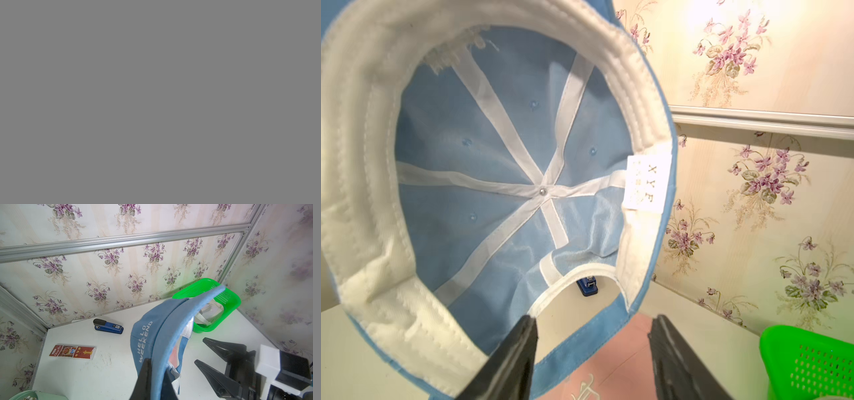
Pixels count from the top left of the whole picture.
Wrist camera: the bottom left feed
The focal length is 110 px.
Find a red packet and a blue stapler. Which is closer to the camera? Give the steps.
Red packet: pixel (73, 351), depth ≈ 51.1 cm
Blue stapler: pixel (108, 326), depth ≈ 56.7 cm
Depths: 51.1 < 56.7
Closer to the camera: red packet
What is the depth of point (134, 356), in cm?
13.3
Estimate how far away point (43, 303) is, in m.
0.537
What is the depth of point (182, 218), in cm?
50.6
